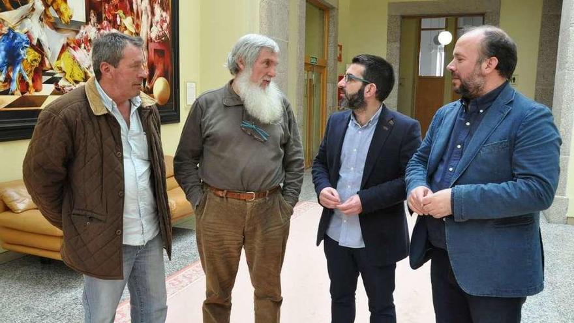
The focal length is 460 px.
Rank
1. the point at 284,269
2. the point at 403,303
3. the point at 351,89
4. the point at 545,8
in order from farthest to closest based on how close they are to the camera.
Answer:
1. the point at 545,8
2. the point at 284,269
3. the point at 403,303
4. the point at 351,89

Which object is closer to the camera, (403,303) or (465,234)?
(465,234)

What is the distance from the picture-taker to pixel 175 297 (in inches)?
133

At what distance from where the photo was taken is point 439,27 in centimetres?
1409

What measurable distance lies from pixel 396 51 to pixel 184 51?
18.4 ft

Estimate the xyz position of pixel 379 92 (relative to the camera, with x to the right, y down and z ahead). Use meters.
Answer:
(0.45, -0.33, 2.26)

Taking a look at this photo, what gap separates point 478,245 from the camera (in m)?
1.69

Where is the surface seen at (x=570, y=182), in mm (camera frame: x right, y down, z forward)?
(3523, 259, 5758)

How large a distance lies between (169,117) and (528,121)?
4.73 meters

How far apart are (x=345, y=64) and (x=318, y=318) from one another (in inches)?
314

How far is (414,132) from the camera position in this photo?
224 centimetres

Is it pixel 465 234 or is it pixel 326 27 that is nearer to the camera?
pixel 465 234

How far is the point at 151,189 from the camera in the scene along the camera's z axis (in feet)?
6.71

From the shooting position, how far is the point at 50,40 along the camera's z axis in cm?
412

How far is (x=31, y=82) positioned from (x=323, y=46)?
21.7ft

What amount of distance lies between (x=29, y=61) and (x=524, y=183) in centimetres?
394

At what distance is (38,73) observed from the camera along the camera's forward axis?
4051mm

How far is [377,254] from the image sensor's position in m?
2.20

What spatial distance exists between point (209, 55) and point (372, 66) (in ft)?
14.4

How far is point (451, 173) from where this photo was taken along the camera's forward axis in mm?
1797

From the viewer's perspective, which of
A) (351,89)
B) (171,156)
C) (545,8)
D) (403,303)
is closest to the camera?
(351,89)

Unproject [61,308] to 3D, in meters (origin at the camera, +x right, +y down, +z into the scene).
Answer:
(-1.54, 1.01, 3.16)

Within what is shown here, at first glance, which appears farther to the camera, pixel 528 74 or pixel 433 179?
pixel 528 74
